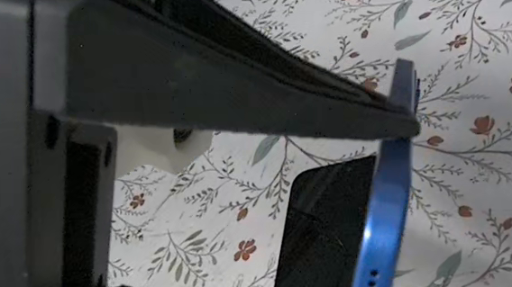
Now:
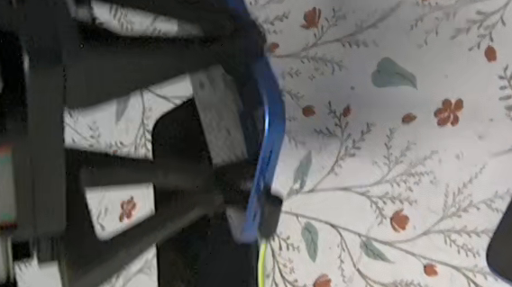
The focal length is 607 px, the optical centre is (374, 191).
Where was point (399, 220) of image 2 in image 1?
out of view
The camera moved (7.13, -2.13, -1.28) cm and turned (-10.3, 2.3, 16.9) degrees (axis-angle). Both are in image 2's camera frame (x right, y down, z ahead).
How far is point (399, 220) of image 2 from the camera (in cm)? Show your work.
Match in image 1: out of view, so can't triangulate
Estimated depth ≈ 31.5 cm
